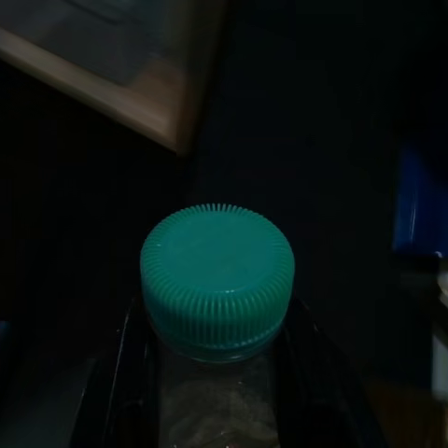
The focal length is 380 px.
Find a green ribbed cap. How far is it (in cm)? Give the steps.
Location: (218, 263)
Edges: (142, 283), (291, 283)
Size in the image = 291 - 142 = 149 px
Real size ≈ 2.8 cm
Distance from the camera = focal length * real size / size in the image = 380 * 2.8 / 149 = 7.1 cm
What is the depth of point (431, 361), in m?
0.528
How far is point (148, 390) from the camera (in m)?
0.070
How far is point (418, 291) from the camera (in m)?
0.545
